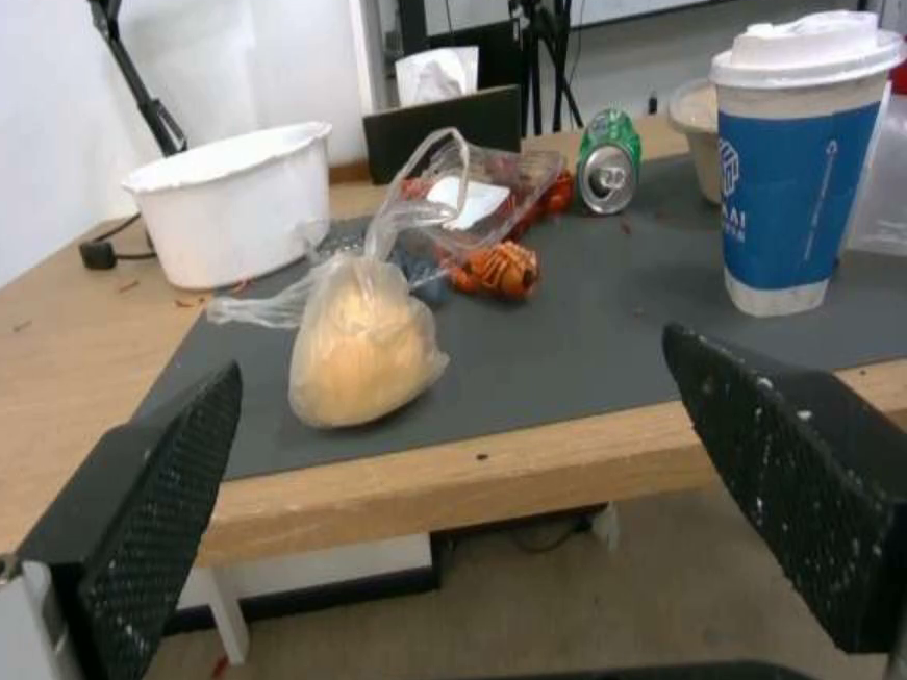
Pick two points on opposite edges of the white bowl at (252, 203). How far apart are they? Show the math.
Physical size ≈ 18.5 cm
Edges: (149, 235), (328, 180)
Size in the image = √((328 - 149)² + (235 - 180)²) = 187 px
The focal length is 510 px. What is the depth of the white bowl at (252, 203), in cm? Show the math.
Distance from the camera = focal length · physical size / size in the image = 510 · 18.5 / 187 = 50.5 cm
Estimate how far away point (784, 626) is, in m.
1.022
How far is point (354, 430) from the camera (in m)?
0.298
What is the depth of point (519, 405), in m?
0.290
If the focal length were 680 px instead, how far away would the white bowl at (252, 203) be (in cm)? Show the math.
Distance from the camera = focal length · physical size / size in the image = 680 · 18.5 / 187 = 67.3 cm
